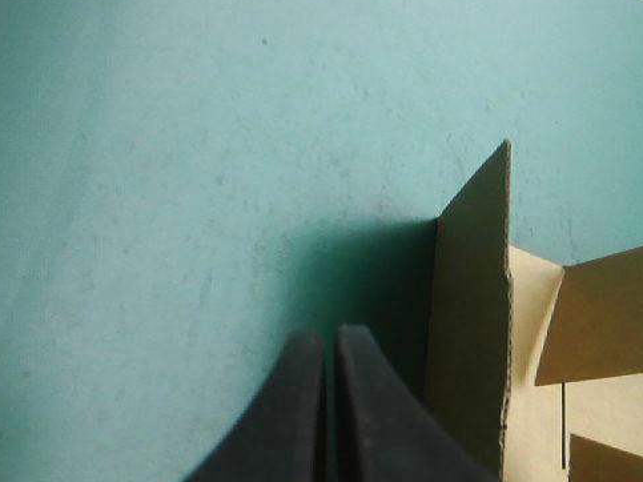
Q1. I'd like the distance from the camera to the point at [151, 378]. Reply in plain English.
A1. The depth of the point at [151, 378] is 27cm.

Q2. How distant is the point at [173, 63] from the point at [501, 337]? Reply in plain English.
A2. The distance from the point at [501, 337] to the point at [173, 63] is 20cm.

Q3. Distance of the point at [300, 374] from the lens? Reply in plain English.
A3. Relative to the camera, the point at [300, 374] sits at a depth of 10cm.

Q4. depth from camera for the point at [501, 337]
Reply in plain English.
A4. The depth of the point at [501, 337] is 27cm.

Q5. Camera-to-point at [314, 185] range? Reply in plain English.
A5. The camera sees the point at [314, 185] at a depth of 34cm.

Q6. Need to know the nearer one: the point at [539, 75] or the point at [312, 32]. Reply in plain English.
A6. Of the point at [539, 75] and the point at [312, 32], the one in front from the camera's view is the point at [312, 32].

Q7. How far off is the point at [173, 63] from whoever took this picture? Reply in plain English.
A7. The point at [173, 63] is at a depth of 31cm.

